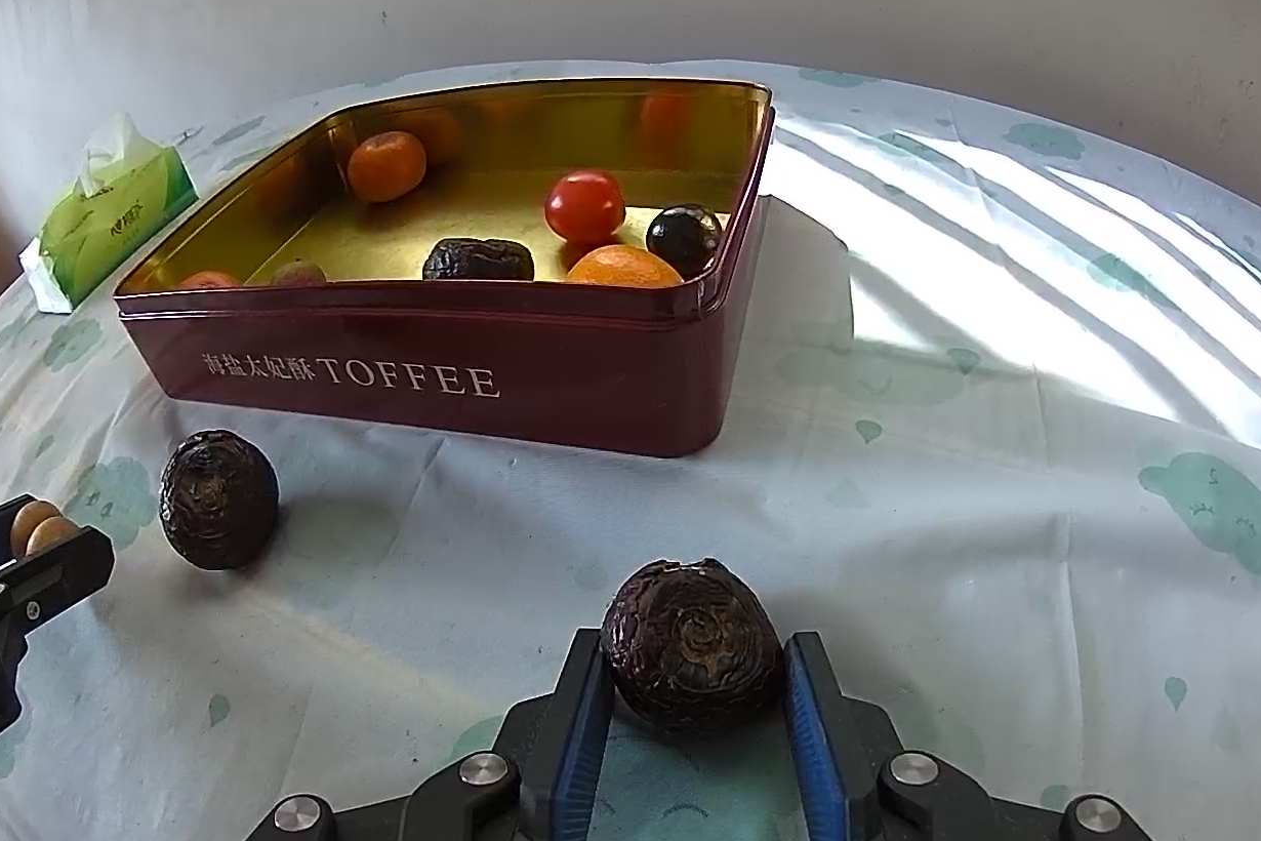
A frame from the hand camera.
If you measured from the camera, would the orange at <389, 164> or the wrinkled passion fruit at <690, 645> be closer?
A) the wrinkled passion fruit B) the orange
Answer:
A
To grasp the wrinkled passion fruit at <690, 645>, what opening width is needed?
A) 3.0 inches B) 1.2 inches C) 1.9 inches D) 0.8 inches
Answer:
B
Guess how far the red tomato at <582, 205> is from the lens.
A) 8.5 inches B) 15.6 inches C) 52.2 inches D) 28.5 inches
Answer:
A
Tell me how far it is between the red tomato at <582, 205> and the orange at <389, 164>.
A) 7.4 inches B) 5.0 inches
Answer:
B
